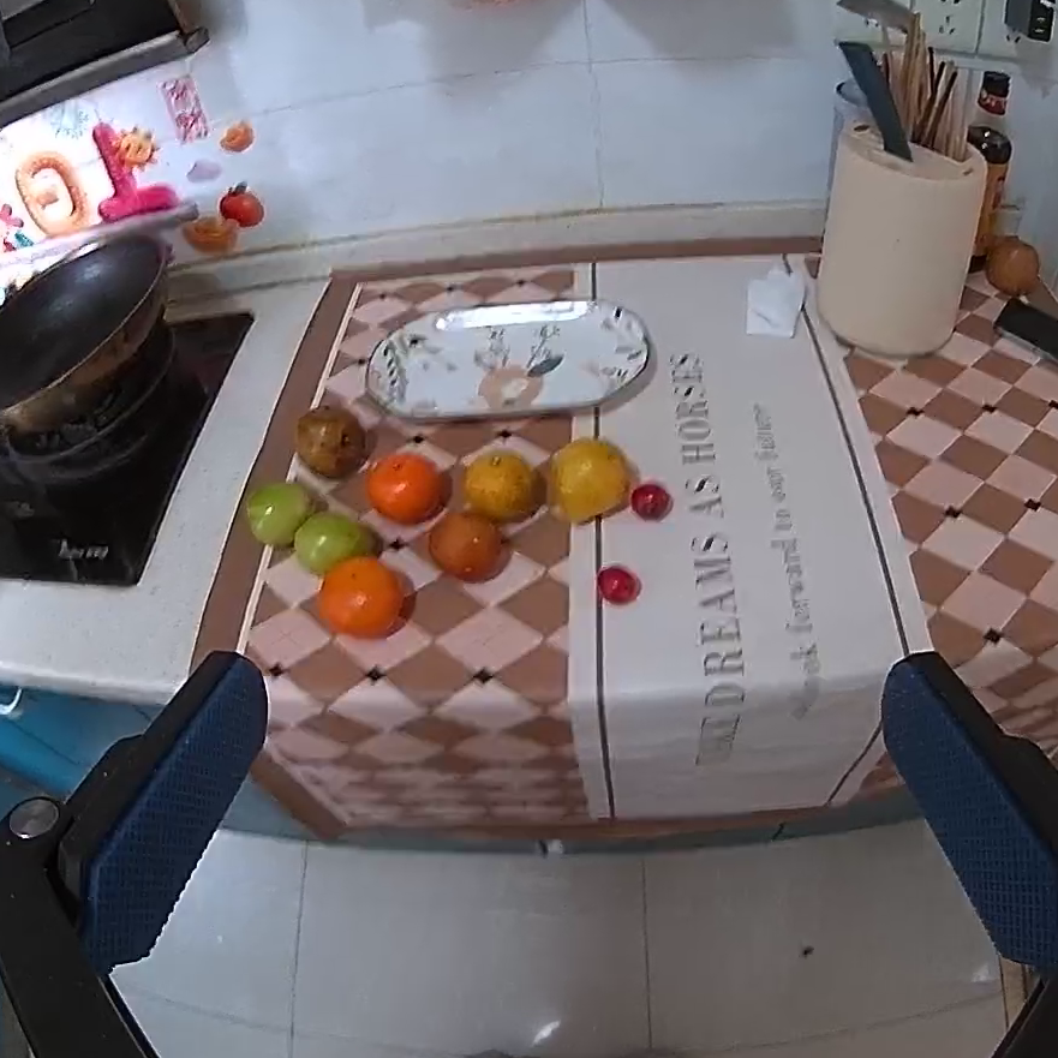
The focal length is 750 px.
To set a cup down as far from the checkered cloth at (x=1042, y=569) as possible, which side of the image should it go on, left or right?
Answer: left
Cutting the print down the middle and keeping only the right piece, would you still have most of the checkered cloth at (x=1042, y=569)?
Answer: yes
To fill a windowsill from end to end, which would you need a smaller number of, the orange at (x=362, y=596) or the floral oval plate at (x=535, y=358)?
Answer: the floral oval plate
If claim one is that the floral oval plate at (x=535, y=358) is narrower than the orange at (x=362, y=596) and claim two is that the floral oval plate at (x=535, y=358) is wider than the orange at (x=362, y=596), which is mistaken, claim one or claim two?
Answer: claim one
